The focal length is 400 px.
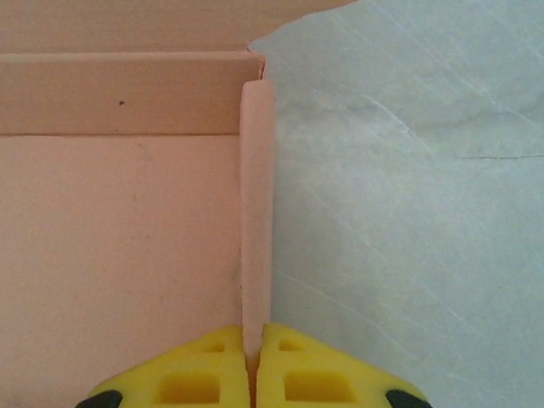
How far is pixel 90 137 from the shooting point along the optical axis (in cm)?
12.8

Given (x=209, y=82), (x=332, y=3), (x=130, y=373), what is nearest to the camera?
(x=130, y=373)

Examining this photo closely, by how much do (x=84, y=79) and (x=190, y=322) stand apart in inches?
3.00

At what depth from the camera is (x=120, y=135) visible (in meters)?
0.127

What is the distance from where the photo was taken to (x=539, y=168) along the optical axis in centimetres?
12.4

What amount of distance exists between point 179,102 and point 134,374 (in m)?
0.075

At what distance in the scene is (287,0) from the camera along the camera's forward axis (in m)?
0.127

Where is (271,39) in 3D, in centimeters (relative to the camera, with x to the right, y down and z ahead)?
(0.0, -5.4, 12.9)

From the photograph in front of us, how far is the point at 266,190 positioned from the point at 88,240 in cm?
7.2

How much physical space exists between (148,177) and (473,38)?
111 millimetres

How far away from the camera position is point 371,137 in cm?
12.7

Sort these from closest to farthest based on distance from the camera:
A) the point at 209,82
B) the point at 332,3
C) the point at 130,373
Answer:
the point at 130,373 → the point at 209,82 → the point at 332,3

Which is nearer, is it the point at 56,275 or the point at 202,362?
the point at 202,362

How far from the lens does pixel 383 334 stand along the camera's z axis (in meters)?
0.124

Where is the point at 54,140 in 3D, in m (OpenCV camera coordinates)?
(-0.072, -0.021, 0.128)

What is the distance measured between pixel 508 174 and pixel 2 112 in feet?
0.515

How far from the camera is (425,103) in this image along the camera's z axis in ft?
0.415

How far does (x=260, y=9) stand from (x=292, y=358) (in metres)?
0.103

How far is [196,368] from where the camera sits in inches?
2.81

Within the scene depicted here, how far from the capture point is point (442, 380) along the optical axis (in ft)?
0.401

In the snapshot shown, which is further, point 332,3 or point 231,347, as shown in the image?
point 332,3

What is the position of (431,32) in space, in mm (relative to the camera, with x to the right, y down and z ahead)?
(50, -54, 128)

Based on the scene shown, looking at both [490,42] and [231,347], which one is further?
[490,42]
